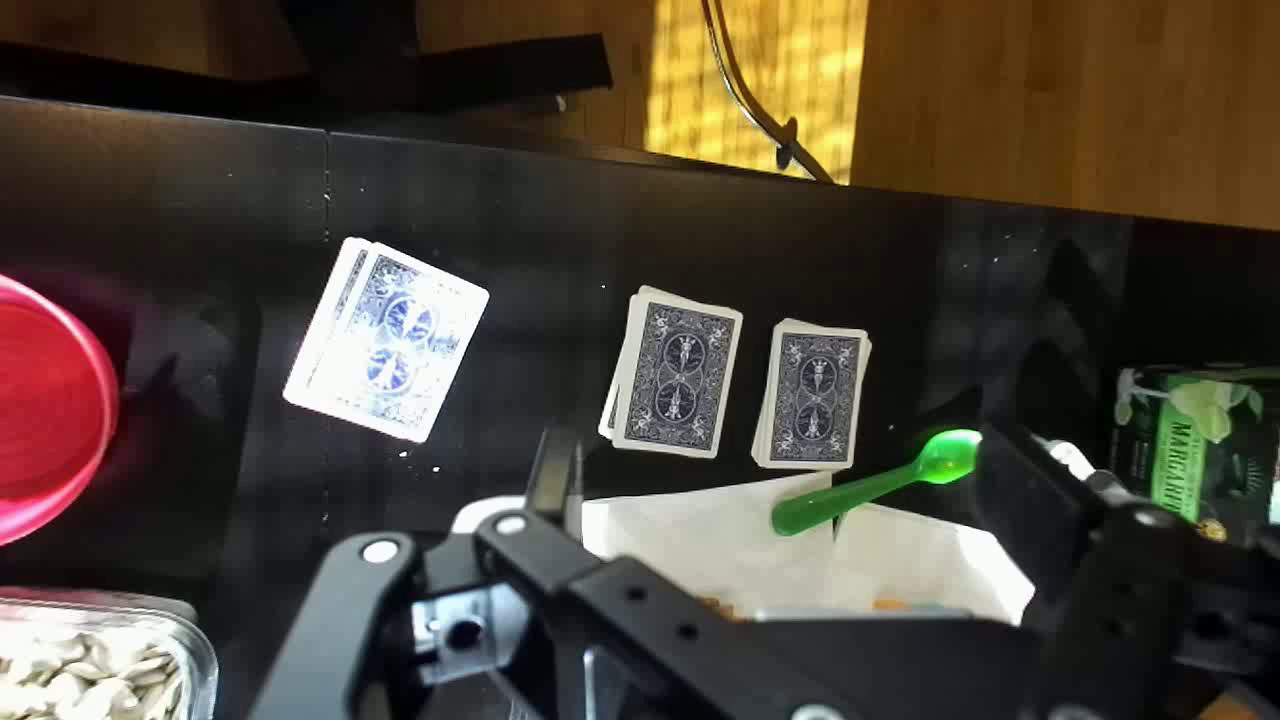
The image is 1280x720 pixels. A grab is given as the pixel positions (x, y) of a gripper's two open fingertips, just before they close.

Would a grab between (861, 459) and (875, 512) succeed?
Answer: Yes

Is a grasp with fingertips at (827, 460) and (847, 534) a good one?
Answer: Yes

